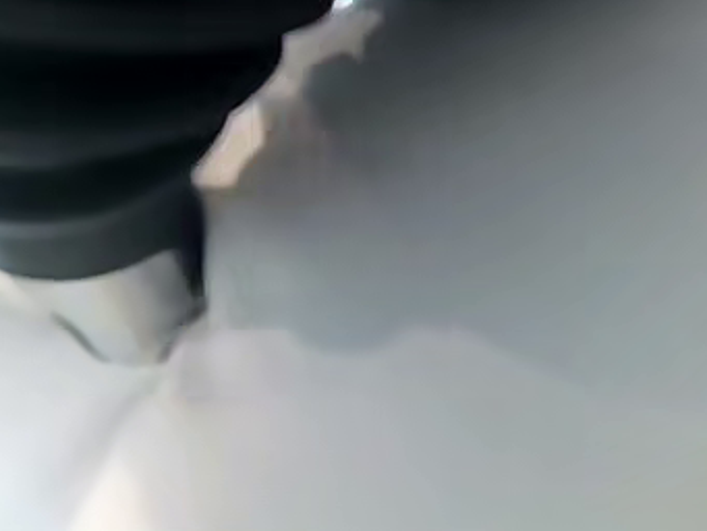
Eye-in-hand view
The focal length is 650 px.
What's the range from the camera to the spot at pixel 63,378?
0.127 metres
What's the range from the camera to the spot at pixel 131,349?
0.111 metres
What's the range from the camera to the spot at pixel 658,67?
0.092 metres
